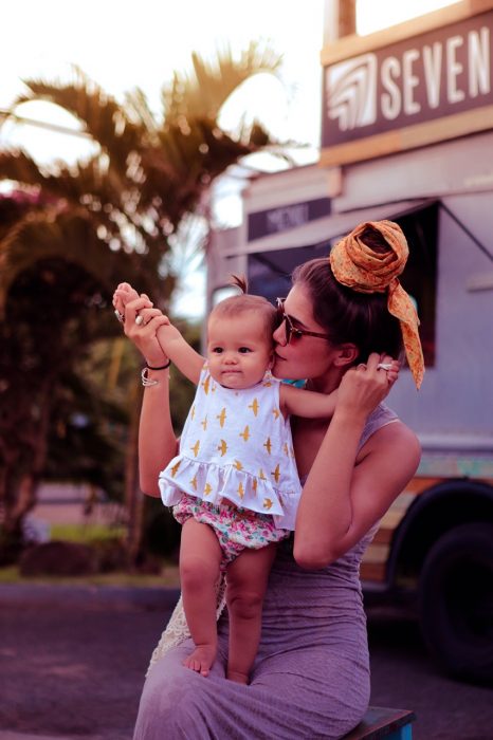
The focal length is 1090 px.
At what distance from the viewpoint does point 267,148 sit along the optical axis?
8836 millimetres

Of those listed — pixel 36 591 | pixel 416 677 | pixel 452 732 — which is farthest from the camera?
pixel 36 591

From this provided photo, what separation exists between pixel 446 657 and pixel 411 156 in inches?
113

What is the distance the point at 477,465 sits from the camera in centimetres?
587

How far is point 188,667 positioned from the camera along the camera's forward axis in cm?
212

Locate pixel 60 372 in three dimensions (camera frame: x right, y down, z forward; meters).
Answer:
(-1.86, 0.03, 10.87)

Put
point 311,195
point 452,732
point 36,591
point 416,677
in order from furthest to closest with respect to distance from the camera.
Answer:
point 36,591
point 311,195
point 416,677
point 452,732

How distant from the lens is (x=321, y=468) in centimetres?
208

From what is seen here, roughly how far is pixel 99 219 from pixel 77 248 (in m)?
0.33

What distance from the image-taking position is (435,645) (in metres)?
5.97

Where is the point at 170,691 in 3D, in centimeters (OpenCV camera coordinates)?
(-14, 59, 198)

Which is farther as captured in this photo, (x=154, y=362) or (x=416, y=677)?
(x=416, y=677)

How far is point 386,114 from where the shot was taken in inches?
260

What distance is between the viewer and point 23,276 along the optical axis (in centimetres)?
1000

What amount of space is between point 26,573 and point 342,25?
5.12 m

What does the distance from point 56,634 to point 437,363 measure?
10.0 ft

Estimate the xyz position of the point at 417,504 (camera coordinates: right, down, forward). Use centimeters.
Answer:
(95, 75, 604)

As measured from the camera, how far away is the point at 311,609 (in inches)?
87.4

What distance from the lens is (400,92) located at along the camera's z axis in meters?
6.55

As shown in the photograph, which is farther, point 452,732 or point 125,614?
point 125,614

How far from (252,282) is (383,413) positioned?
74cm

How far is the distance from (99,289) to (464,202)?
4.94 metres

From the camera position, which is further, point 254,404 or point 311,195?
point 311,195
